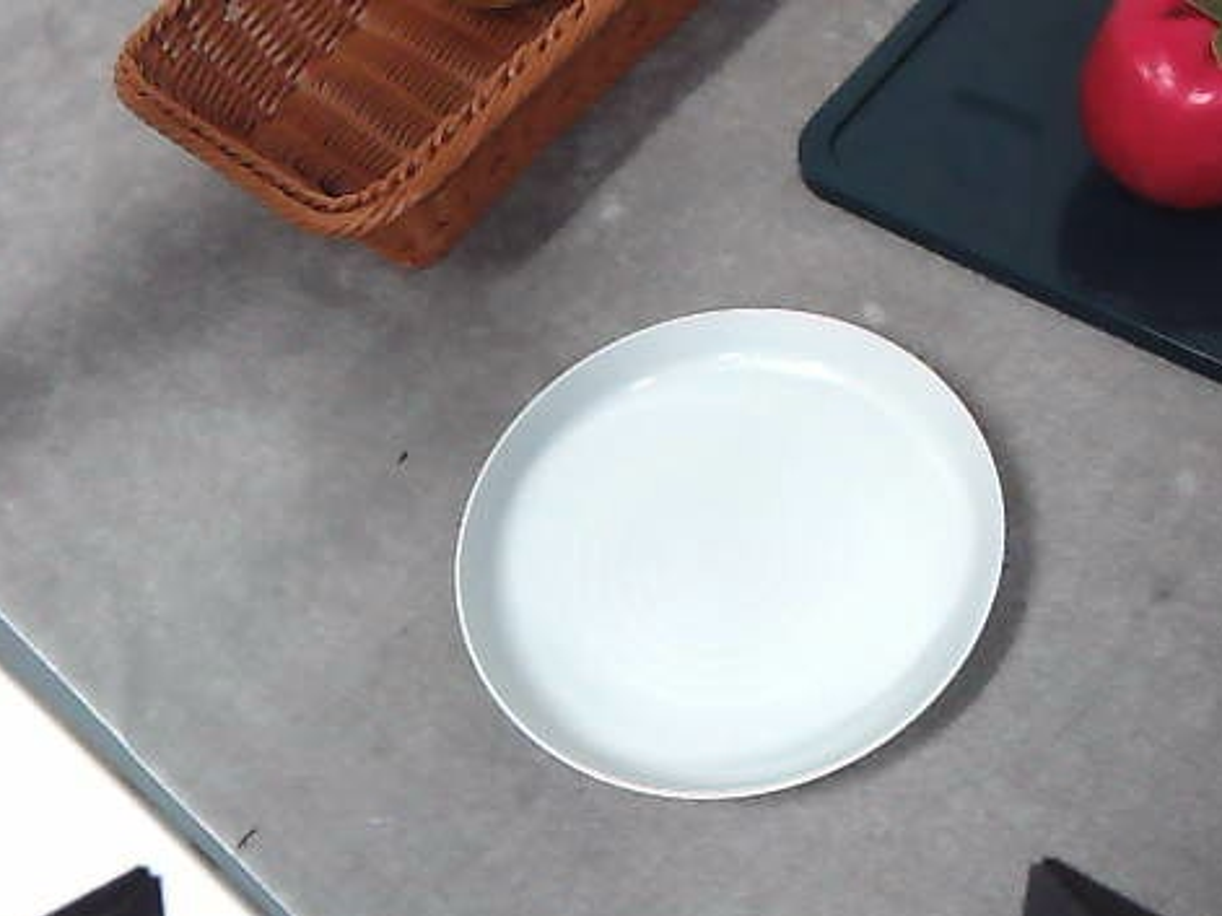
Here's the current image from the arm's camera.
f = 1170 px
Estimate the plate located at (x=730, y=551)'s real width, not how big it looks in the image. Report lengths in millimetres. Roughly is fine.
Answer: 185 mm
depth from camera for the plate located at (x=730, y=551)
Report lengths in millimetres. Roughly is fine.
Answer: 406 mm
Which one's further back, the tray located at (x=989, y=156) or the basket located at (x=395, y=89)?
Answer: the basket
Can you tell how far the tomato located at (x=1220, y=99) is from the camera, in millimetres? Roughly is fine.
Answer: 364 mm
